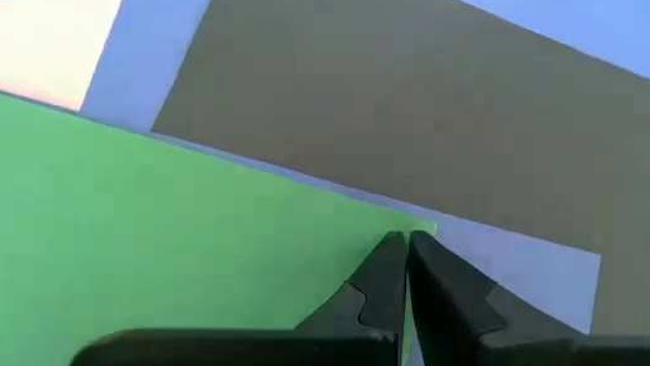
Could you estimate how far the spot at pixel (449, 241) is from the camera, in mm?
108 millimeters
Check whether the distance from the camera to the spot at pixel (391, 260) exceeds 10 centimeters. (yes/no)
No
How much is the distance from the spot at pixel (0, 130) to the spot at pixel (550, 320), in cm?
12.4 centimeters
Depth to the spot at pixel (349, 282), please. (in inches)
2.9 inches
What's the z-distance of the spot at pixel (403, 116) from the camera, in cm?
11.1 centimeters
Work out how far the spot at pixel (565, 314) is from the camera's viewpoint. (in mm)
107 millimeters
